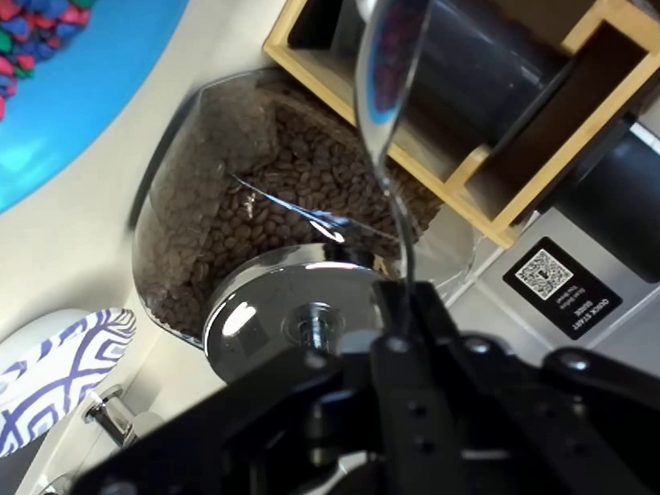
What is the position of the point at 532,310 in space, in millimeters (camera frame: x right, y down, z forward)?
(166, 52, 497)

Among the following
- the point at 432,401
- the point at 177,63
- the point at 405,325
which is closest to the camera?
the point at 432,401

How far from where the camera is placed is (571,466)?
0.086 metres

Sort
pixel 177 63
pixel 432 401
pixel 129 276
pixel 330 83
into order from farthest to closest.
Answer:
pixel 129 276 > pixel 330 83 > pixel 177 63 > pixel 432 401

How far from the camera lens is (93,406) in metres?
0.640

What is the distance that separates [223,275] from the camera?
330 millimetres

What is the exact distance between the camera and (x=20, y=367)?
1.146 ft

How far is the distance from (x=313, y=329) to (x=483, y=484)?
0.818 feet

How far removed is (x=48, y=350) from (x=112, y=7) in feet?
0.820

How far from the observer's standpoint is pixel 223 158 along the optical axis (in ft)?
1.037

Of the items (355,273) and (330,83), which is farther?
(330,83)

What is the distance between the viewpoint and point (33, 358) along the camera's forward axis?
0.354 metres

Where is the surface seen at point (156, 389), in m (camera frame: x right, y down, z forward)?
(-0.207, 0.169, 0.688)

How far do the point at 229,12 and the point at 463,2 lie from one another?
13.7 cm

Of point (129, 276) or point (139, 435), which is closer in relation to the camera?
point (129, 276)

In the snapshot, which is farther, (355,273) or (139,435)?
(139,435)

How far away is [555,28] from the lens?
35.6 centimetres

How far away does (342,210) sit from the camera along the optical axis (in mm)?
332

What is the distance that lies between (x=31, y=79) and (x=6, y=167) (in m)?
0.030

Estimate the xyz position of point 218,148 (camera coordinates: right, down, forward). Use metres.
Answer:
(-0.061, -0.054, 0.319)

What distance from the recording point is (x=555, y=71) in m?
0.341

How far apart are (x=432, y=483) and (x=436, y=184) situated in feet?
0.957

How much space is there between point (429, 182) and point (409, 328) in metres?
0.230
